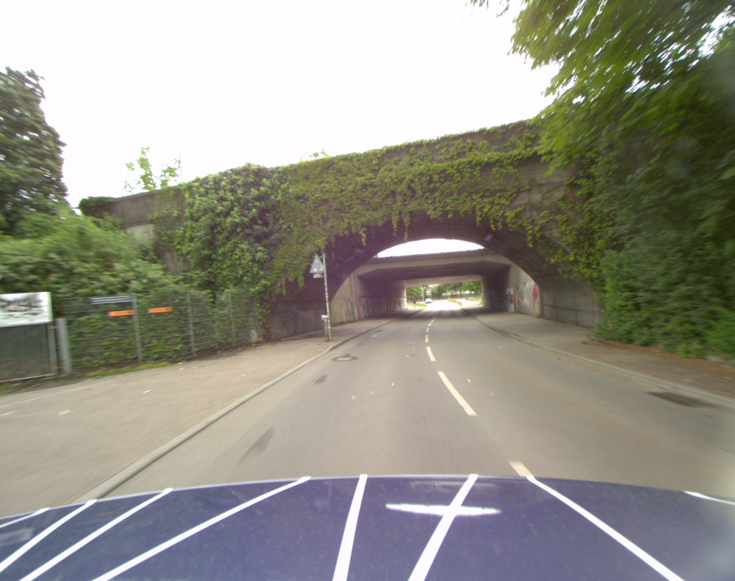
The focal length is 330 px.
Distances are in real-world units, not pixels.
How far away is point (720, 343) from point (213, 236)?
16.7 metres

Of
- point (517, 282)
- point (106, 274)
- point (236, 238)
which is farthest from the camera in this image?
point (517, 282)

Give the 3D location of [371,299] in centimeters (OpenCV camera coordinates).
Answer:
(37, 103, 3574)

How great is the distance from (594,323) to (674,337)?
18.9 feet

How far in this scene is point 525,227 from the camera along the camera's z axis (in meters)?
12.6

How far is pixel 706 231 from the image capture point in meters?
6.92

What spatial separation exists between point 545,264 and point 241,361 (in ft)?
46.1

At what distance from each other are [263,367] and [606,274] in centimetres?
1048

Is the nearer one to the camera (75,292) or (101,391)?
(101,391)

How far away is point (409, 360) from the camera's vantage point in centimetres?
975

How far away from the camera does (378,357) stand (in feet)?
35.6

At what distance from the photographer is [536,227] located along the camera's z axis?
12.6 metres

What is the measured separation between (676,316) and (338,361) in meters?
9.07

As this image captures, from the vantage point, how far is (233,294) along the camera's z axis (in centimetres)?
1311

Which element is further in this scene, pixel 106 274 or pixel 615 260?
pixel 106 274

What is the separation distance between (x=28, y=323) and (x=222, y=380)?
240 inches

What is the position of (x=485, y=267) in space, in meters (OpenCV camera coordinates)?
(12.17, -2.29, 34.18)

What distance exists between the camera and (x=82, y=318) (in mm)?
9835

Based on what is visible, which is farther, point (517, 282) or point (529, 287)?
point (517, 282)

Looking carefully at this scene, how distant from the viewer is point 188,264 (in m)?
15.8

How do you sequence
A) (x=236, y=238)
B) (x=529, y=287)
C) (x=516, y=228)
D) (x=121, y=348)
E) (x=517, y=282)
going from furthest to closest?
(x=517, y=282)
(x=529, y=287)
(x=236, y=238)
(x=516, y=228)
(x=121, y=348)

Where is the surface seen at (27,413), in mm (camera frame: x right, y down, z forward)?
(-6351, 2287, 5857)

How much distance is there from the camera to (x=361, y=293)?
108 feet
